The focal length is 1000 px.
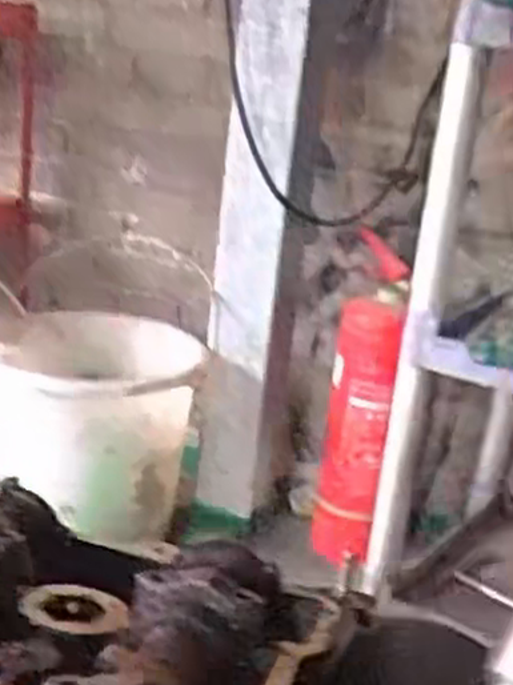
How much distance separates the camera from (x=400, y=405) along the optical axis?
1309 mm

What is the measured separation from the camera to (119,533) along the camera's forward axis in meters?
1.538

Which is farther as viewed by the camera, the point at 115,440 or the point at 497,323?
the point at 115,440

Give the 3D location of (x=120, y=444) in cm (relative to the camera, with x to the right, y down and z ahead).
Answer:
(-20.1, 15.2, 147.3)

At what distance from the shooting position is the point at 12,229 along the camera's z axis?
1.896 m

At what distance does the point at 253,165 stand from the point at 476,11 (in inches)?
21.13

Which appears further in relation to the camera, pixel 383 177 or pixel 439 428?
pixel 383 177

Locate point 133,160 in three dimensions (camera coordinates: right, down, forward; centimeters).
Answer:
(-22.7, -33.2, 190.8)

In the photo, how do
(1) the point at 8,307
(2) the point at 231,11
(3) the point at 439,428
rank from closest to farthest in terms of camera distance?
(3) the point at 439,428
(1) the point at 8,307
(2) the point at 231,11

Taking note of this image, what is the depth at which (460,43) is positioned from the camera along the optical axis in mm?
1212

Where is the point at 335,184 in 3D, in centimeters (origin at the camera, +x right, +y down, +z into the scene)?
(14.7, -29.0, 192.1)

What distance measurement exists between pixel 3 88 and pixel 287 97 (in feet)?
1.744

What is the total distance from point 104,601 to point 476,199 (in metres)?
1.461

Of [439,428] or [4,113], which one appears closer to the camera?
[439,428]

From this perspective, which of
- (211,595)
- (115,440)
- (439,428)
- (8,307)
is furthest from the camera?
(8,307)

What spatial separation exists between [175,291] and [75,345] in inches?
16.38

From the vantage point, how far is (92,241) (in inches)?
73.51

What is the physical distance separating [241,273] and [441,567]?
2.025 feet

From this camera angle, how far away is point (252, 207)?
5.505 feet

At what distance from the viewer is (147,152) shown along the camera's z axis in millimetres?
1921

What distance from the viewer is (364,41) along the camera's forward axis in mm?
1925

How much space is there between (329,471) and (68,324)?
0.497 metres

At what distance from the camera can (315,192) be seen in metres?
1.899
